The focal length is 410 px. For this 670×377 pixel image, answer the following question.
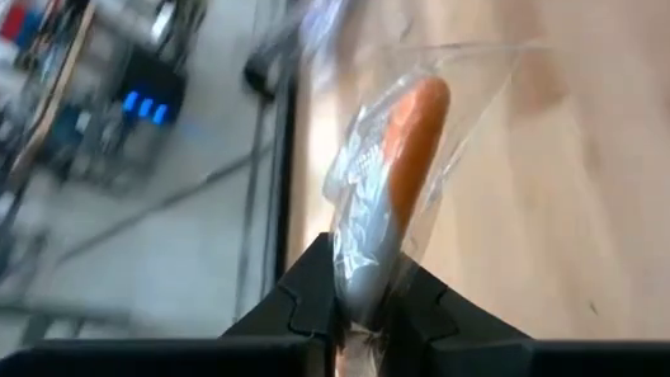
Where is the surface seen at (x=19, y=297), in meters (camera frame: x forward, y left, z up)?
(2.823, 2.242, -0.776)

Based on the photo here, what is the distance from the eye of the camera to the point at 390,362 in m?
0.08

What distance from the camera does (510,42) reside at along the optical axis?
0.32 meters

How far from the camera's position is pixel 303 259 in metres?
0.09

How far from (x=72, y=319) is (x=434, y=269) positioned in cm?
342.5

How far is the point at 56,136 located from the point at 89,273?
3.585 ft

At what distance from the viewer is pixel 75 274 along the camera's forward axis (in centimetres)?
305.0

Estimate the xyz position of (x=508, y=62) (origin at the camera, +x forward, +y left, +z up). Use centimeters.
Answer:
(31.9, -13.4, 9.7)

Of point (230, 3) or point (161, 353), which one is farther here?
point (230, 3)

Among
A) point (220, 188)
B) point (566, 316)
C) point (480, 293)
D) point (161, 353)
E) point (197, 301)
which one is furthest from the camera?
point (220, 188)

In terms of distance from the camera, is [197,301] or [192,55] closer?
[197,301]

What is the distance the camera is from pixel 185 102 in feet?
11.44

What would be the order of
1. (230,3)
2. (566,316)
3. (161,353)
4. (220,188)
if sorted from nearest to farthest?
(161,353), (566,316), (220,188), (230,3)

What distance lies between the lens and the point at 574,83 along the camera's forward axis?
0.28 m

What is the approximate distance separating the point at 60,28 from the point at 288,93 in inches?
142.09

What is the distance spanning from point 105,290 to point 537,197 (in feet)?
11.58

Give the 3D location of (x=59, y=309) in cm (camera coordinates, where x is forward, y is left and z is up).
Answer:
(291.6, 201.7, -88.1)

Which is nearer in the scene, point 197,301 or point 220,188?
point 197,301

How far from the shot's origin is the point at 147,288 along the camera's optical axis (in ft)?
9.10

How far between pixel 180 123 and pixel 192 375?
144.61 inches

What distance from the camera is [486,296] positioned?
0.27m

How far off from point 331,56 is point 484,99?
20.5 centimetres

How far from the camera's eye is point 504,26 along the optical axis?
33.3 centimetres
